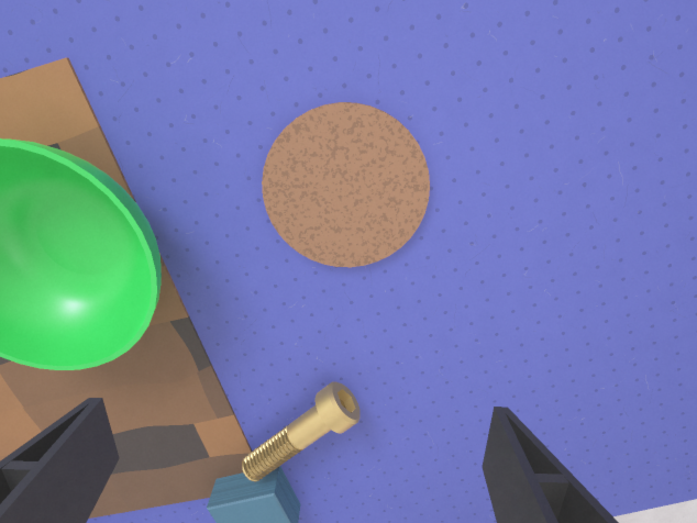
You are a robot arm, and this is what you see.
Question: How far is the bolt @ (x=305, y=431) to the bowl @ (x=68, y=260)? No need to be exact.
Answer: Roughly 18 cm.

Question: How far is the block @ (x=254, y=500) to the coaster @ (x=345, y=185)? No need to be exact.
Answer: Roughly 23 cm.

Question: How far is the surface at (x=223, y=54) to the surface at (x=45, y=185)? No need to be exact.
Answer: Roughly 13 cm.

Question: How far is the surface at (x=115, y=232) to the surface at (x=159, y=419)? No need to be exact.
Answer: Roughly 15 cm.

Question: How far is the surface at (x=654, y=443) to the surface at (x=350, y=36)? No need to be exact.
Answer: Roughly 35 cm.

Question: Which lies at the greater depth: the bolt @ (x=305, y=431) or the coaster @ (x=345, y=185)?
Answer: The bolt.

